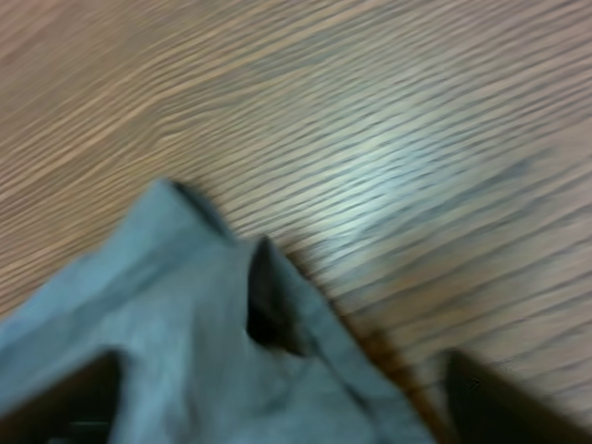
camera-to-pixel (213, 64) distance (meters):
0.204
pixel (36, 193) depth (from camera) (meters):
0.230
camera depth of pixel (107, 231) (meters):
0.216
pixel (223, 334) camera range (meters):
0.190
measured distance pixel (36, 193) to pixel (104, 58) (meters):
0.088
